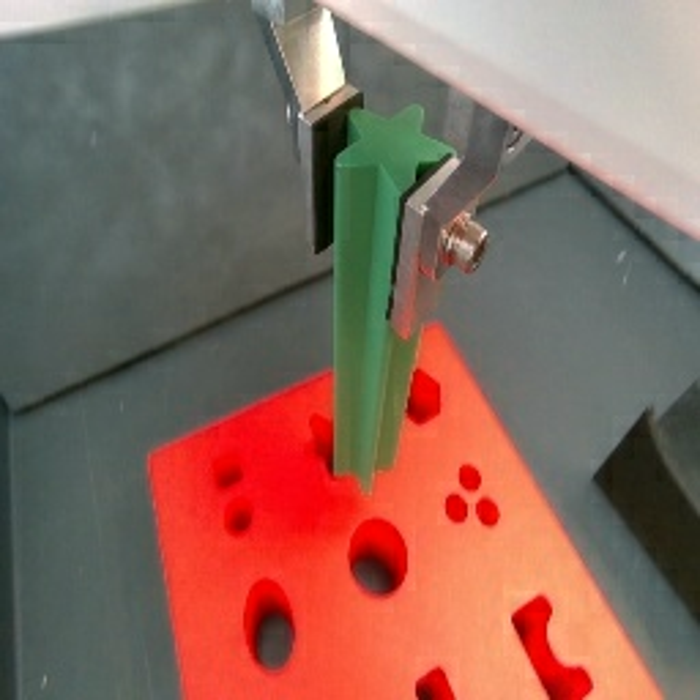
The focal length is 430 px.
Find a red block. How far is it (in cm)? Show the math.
Position in the image: (488, 597)
Endpoints: (180, 665), (551, 510)
Size in pixels = sqrt((551 - 180)**2 + (665 - 510)**2) = 402 px
Physical size ~ 23.1 cm
Depth = focal length * physical size / size in pixels = 430 * 23.1 / 402 = 24.7 cm
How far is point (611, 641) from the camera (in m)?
0.238
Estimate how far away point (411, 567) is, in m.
0.254
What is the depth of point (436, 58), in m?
0.078
